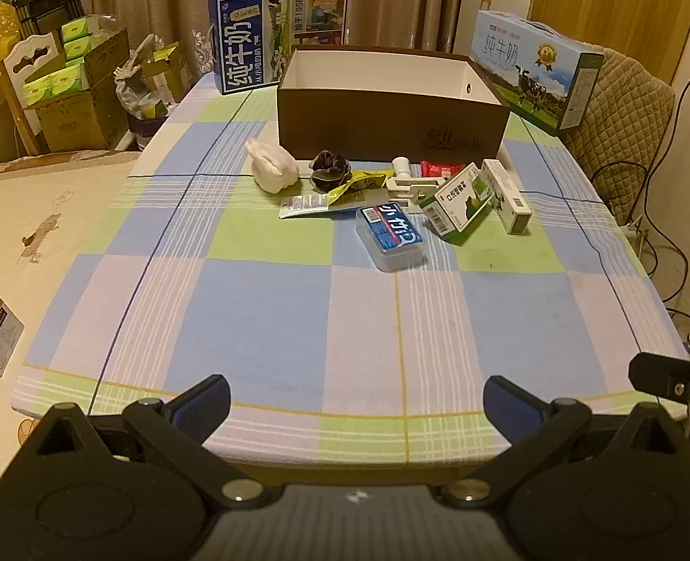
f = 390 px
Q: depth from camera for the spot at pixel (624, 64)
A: approx. 687 millimeters
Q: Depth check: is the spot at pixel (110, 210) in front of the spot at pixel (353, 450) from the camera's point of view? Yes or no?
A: no
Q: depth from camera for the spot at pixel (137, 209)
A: approx. 489 millimeters
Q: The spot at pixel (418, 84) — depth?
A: approx. 701 millimeters
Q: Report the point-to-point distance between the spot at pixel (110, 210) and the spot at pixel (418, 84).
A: approx. 609 millimeters
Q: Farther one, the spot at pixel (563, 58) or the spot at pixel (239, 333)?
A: the spot at pixel (563, 58)
